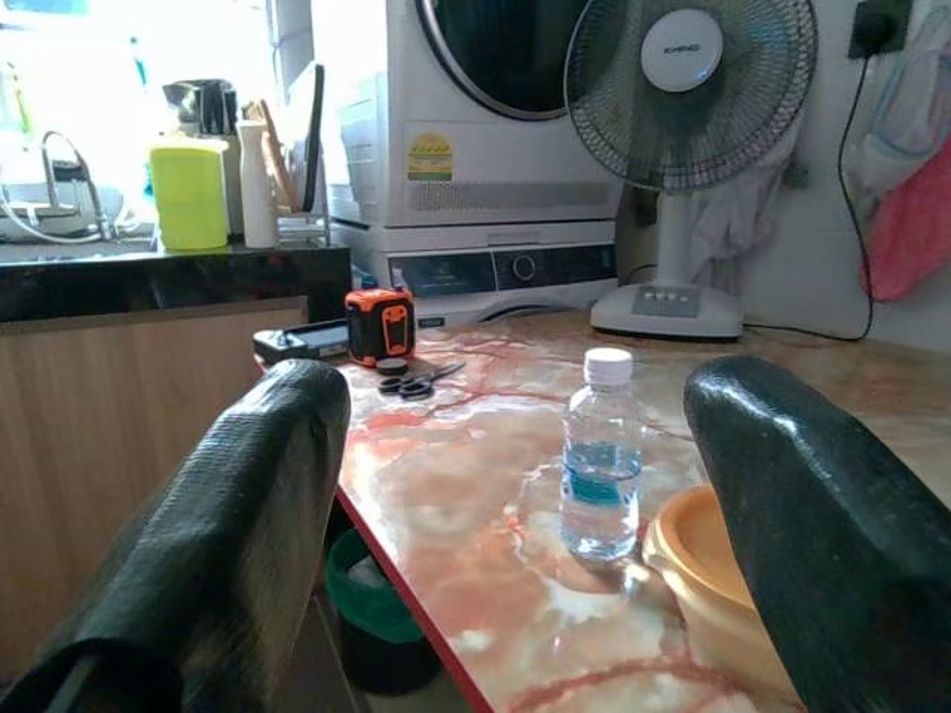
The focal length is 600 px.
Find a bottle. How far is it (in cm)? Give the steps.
Pixel: (602, 415)
Endpoints: (599, 559), (606, 348)
Size in the image = √((606 - 599)² + (559 - 348)²) = 211 px
True size ≈ 13.9 cm
Distance = focal length × true size / size in the image = 600 × 13.9 / 211 = 39.5 cm
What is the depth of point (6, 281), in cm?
96.9
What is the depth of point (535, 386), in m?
0.718
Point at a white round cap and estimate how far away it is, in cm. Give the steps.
Pixel: (681, 51)
Endpoints: (641, 50), (721, 50)
Size in the image = 721 - 641 = 80 px
True size ≈ 10.9 cm
Distance = focal length × true size / size in the image = 600 × 10.9 / 80 = 81.8 cm
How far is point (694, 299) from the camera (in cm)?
94.3
